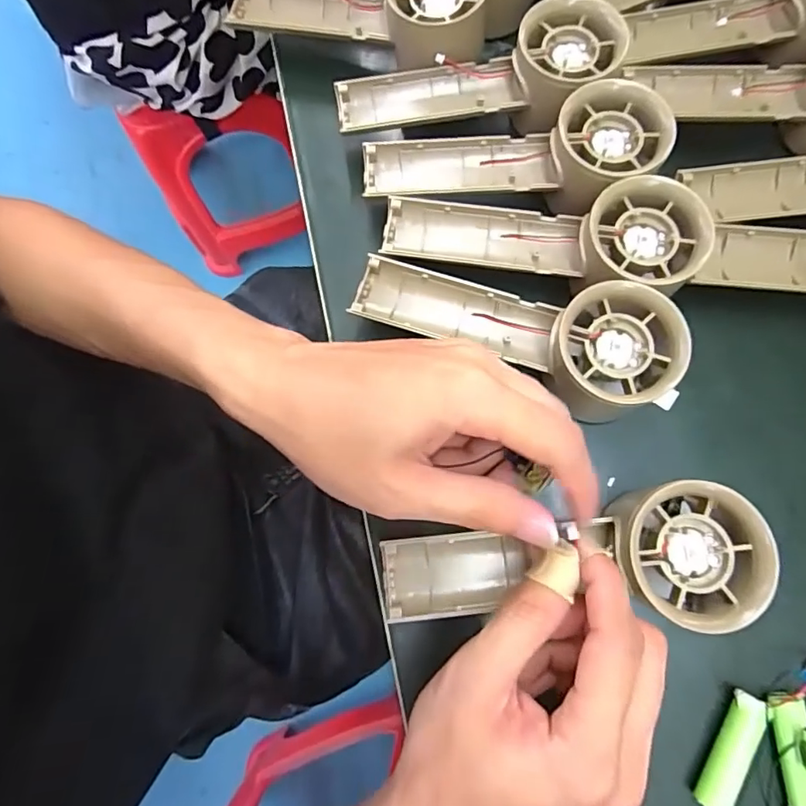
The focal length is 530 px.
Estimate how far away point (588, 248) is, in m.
0.240
